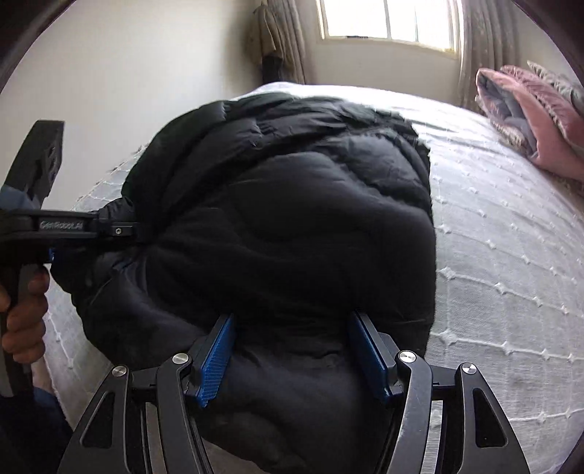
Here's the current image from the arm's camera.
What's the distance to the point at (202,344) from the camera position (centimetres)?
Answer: Roughly 8.3 cm from the viewpoint.
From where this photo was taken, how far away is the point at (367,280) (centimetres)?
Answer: 10.5 cm or so.
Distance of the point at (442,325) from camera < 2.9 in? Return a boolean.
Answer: False
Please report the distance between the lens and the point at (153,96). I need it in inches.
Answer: Roughly 37.2 in from the viewpoint.
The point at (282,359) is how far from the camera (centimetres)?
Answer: About 9.8 cm.
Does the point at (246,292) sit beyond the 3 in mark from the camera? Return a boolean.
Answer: True
